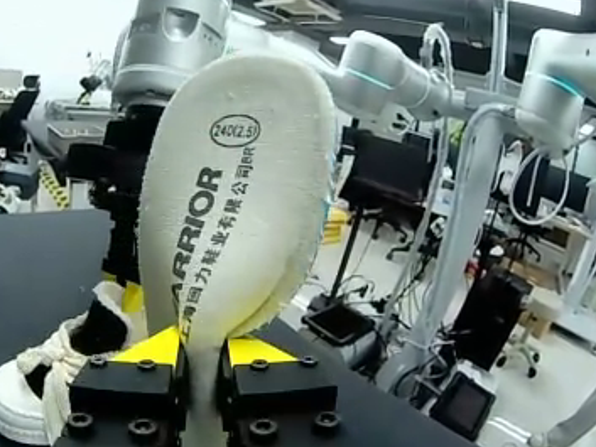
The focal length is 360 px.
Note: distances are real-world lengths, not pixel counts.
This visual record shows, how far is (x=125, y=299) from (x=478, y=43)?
595.8cm

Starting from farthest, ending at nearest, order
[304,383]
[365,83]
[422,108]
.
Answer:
[422,108] → [365,83] → [304,383]

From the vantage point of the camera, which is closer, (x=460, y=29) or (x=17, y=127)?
(x=17, y=127)

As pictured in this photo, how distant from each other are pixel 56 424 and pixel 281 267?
0.809 feet

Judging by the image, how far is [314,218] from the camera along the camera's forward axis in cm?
11.8

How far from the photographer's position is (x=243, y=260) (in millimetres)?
116

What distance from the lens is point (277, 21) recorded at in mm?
5658

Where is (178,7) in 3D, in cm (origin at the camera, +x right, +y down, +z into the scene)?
(-9.7, -19.4, 26.3)

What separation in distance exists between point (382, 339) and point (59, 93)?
4611mm

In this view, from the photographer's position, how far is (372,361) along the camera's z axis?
1354 millimetres

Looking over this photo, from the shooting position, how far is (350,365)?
4.011ft

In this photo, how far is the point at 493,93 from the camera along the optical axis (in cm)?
88.6

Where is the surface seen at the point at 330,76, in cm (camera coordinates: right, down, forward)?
(8.1, -31.1, 72.5)

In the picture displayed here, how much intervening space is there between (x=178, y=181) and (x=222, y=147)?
20 millimetres

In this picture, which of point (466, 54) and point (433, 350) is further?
point (466, 54)

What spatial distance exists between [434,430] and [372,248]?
3008mm

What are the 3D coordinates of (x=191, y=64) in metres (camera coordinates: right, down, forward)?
(-0.087, -0.137, 0.276)

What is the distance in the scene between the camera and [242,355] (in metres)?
0.10

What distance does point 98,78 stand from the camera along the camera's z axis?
6.332 feet

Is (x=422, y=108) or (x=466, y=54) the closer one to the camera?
(x=422, y=108)

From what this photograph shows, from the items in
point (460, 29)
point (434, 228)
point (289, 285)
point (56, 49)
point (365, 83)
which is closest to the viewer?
point (289, 285)

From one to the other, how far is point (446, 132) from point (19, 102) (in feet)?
12.02

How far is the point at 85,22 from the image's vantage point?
3.56 m
